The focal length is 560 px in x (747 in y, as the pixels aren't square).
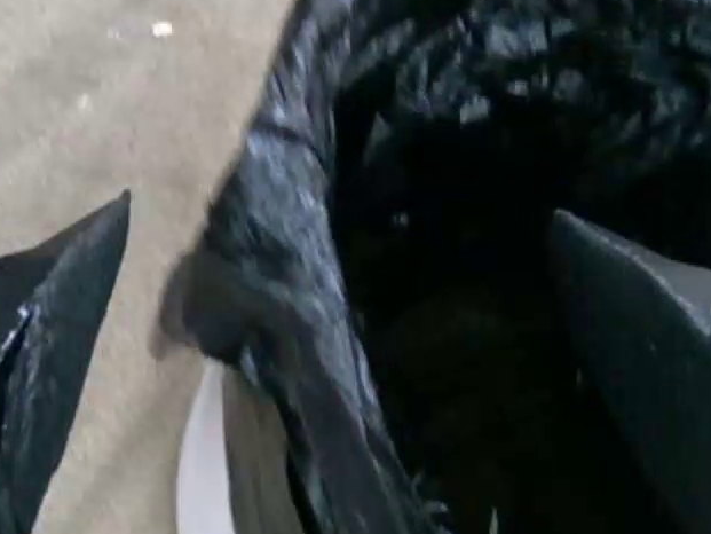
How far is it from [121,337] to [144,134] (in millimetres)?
134

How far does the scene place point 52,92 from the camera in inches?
16.26

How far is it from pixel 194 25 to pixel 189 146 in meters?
0.10

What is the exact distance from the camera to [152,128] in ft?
1.46

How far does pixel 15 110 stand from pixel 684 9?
0.42m

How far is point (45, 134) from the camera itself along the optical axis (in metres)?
0.40

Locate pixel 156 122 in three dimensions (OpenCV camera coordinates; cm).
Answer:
(-16.5, -9.0, 44.7)

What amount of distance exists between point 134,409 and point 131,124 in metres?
0.18

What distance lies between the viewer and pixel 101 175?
0.41 m

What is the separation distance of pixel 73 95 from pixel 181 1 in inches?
5.32

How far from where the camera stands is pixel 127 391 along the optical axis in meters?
0.37

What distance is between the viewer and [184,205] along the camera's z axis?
0.43 metres

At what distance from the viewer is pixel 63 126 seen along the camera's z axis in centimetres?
40.8

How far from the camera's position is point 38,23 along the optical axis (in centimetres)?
42.8

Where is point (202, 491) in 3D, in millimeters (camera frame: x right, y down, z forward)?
(-97, 106, 353)

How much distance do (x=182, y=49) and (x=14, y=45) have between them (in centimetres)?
13.8

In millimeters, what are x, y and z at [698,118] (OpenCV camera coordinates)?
(126, -41, 218)

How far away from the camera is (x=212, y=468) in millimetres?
358
